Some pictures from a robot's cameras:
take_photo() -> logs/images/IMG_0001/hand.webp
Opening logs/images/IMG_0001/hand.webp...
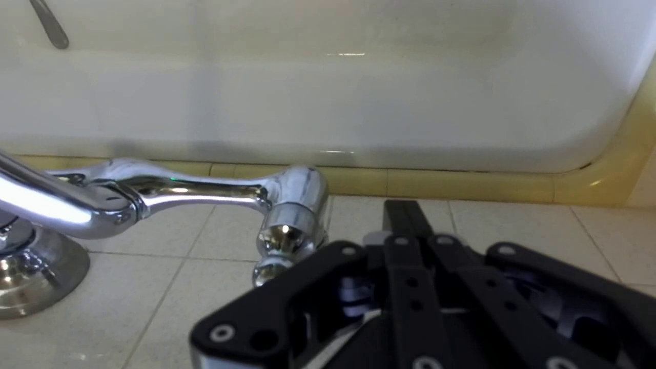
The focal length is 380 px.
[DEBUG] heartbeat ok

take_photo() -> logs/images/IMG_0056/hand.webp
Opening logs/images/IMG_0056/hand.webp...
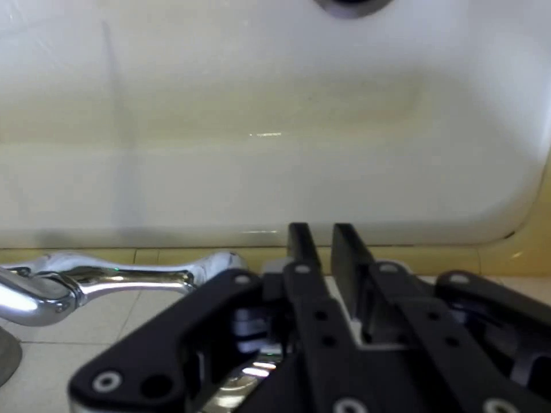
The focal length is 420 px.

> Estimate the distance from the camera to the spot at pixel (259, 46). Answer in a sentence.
The camera depth at the spot at pixel (259, 46) is 18.9 inches.
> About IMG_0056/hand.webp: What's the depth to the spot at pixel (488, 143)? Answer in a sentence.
The camera sees the spot at pixel (488, 143) at a depth of 16.6 inches.
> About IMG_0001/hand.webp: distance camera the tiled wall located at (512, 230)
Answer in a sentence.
The estimated depth of the tiled wall located at (512, 230) from the camera is 13.0 inches.
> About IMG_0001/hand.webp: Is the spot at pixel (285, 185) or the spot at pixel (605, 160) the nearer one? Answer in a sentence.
Comparing the spot at pixel (285, 185) with the spot at pixel (605, 160), the nearer to the camera is the spot at pixel (285, 185).
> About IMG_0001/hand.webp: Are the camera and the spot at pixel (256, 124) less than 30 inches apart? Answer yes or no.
yes
